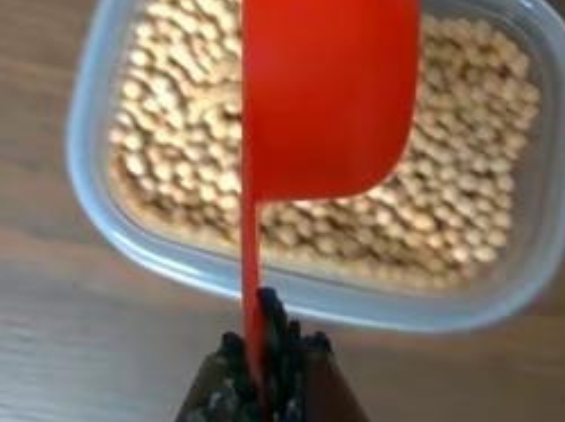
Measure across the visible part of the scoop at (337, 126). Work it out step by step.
Real size ~ 2.8 cm
Opposite edges: (244, 126), (411, 127)
Size in pixels = sqrt((411 - 244)**2 + (127 - 126)**2) = 167 px
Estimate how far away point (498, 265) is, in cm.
23.8
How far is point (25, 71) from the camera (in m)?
0.296
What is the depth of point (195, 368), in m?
0.289
